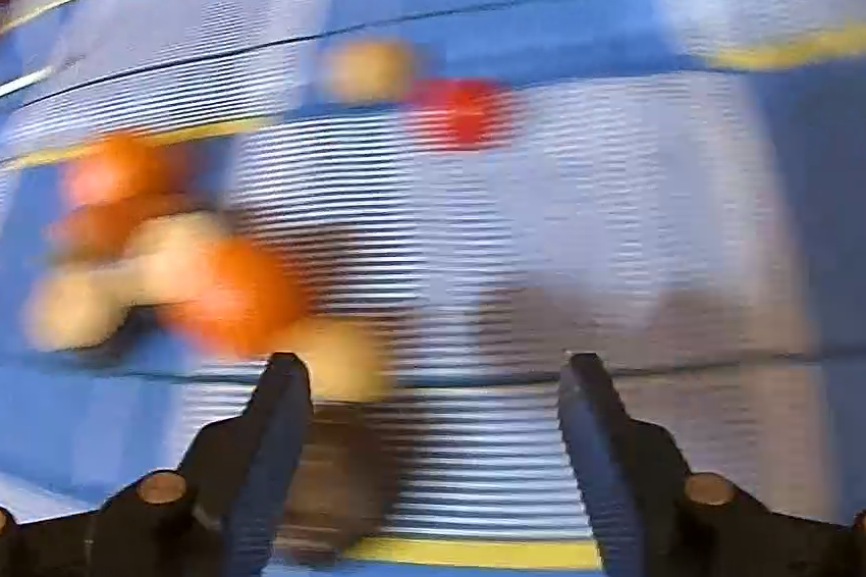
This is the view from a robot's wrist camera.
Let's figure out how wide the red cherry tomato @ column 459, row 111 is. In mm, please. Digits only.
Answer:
30
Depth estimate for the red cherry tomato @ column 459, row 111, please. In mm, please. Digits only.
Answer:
198
